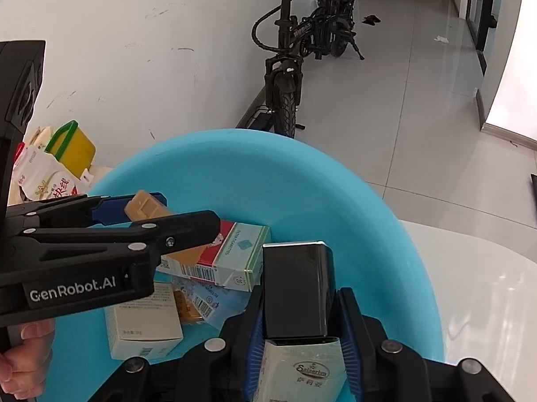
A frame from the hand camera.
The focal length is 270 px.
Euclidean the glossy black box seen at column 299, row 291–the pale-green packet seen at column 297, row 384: 9 cm
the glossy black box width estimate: 3 cm
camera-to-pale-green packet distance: 16 cm
